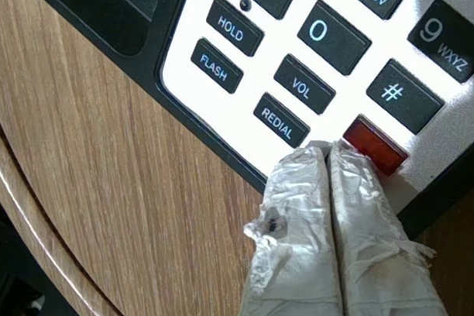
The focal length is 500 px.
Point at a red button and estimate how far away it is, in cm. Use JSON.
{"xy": [374, 144], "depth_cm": 11.6}
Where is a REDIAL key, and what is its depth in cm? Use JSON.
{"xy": [281, 121], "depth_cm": 12.5}
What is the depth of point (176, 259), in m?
0.21
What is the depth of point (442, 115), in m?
0.10
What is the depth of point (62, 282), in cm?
24.2
